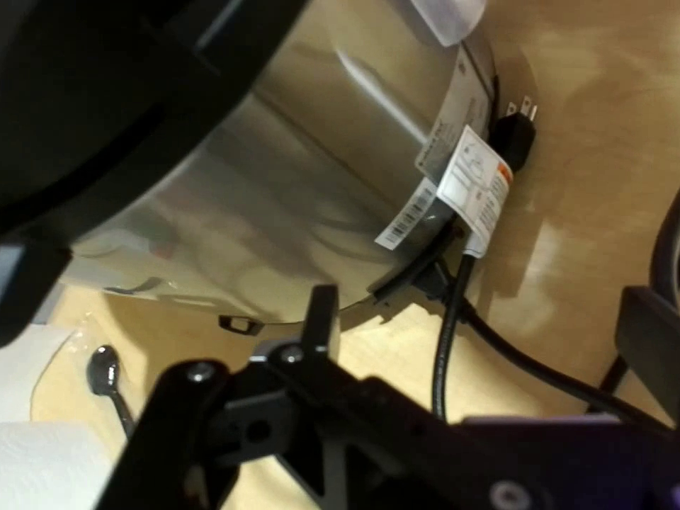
[request] Can you estimate how far point 213,198 is from point 324,465 (cm)? A rough figure will do.
[reply] About 11cm apart.
[request] How far is point 268,389 from me, looking through this camera (cm)? A rough figure will do.
[reply] I'd estimate 11cm.
[request] What's the range from the camera to point 644,134 (cm)? A rough figure will do.
[reply] Maybe 29cm.
